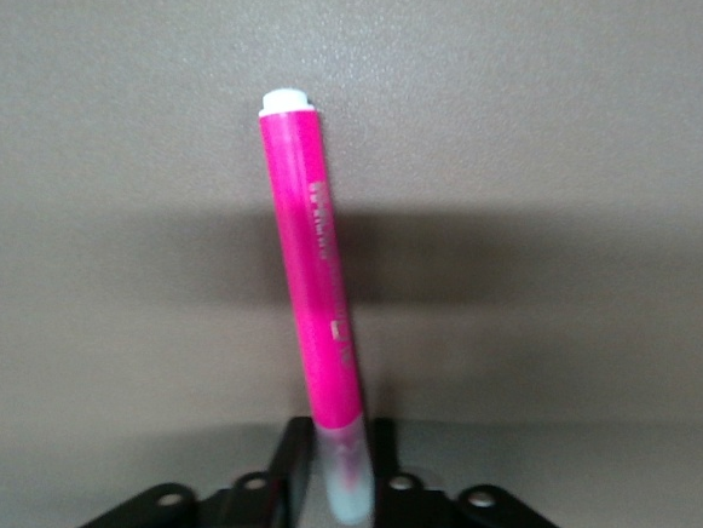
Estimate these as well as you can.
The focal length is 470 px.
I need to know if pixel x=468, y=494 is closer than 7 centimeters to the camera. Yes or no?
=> no
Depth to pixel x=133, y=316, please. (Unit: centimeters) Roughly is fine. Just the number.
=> 15
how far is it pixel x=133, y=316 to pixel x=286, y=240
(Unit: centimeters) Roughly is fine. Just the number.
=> 6
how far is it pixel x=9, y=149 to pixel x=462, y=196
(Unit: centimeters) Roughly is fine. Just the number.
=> 13
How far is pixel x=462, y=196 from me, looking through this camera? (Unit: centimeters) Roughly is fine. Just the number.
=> 13
